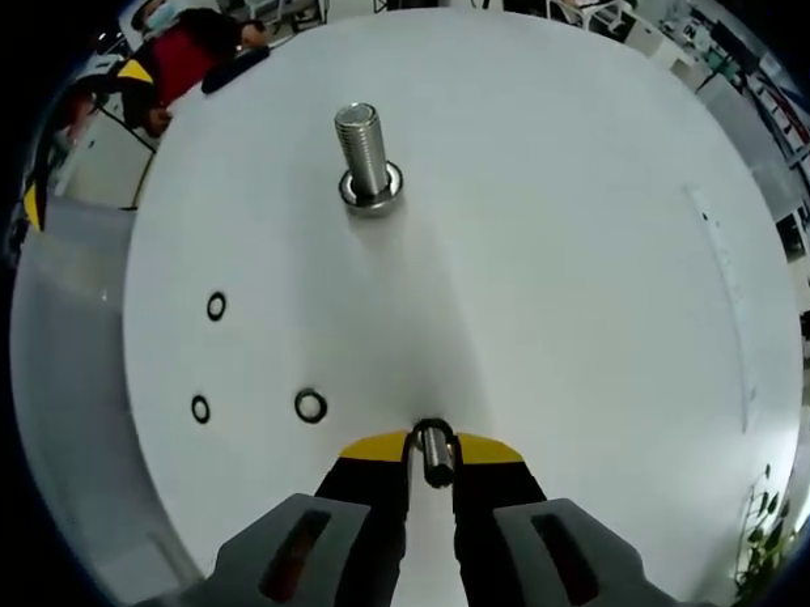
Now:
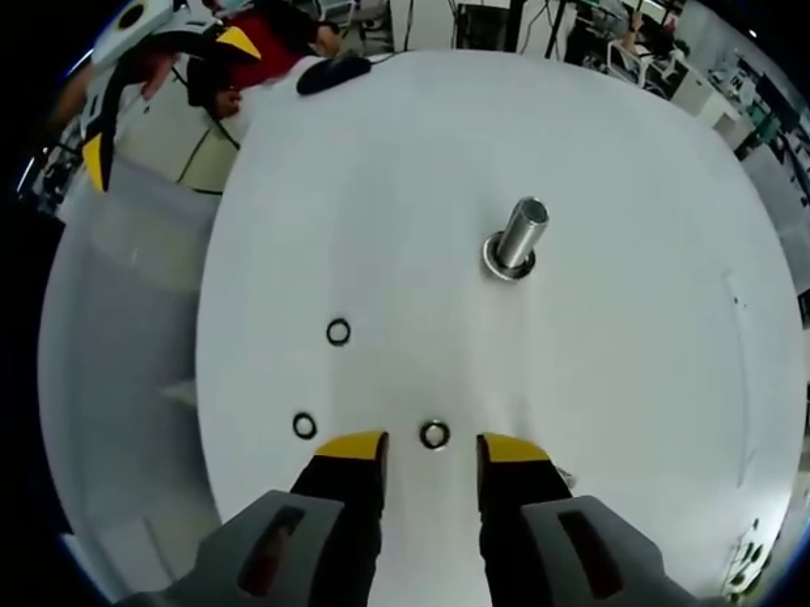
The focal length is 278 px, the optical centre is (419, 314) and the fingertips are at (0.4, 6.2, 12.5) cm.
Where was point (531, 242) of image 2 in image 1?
[379, 156]
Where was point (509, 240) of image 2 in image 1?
[354, 162]
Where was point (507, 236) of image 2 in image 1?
[350, 159]
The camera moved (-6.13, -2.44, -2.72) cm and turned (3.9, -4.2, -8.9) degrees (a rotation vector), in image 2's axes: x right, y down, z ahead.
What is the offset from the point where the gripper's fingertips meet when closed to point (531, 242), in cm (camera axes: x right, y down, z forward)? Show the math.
In image 1: (379, 156)
Lens distortion: too large to triangulate
Depth ≈ 14.1 cm
Right of the camera ≈ 6.2 cm
Down from the camera ≈ -4.0 cm
From the fingertips = (right, down, depth) − fingertips = (6.2, -4.0, 14.1) − (0.4, 6.2, 12.5) = (5.8, -10.2, 1.6) cm
Is that point where the fingertips would close? no
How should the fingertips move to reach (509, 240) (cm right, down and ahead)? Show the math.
In image 1: (354, 162)
Lens distortion: too large to triangulate
Depth ≈ 14.7 cm
Right of the camera ≈ 5.1 cm
Down from the camera ≈ -4.2 cm
From the fingertips = (right, down, depth) − fingertips = (5.1, -4.2, 14.7) − (0.4, 6.2, 12.5) = (4.7, -10.4, 2.2) cm
Is that point where the fingertips would close? no
